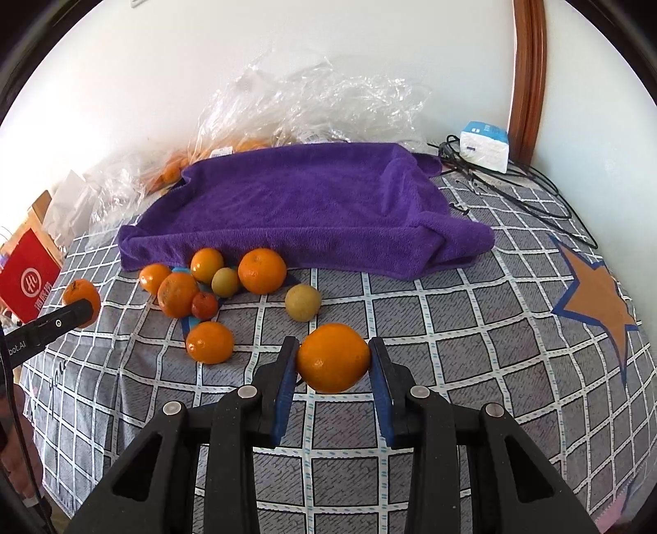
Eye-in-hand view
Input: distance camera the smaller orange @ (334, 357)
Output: Approx. 9.9 centimetres
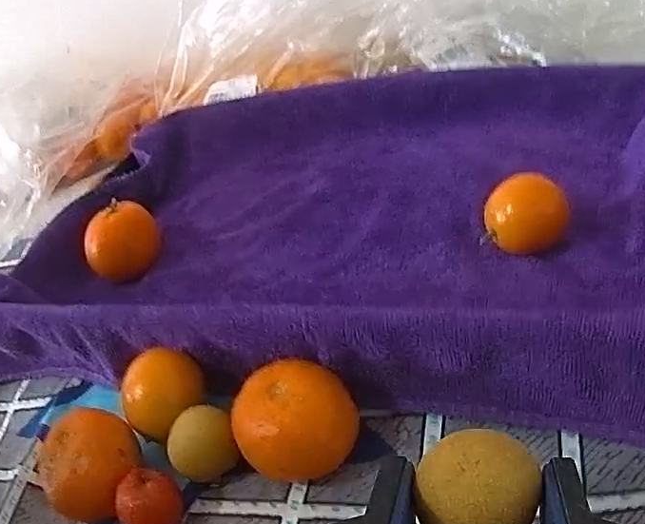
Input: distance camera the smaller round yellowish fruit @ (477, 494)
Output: Approx. 9.9 centimetres
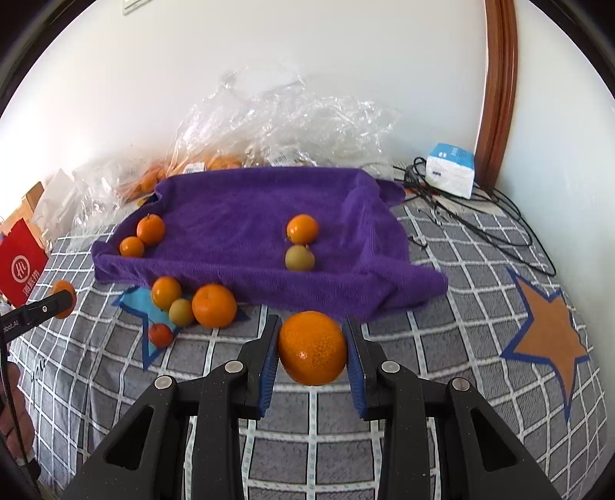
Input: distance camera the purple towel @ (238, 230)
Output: Approx. 27.7 centimetres
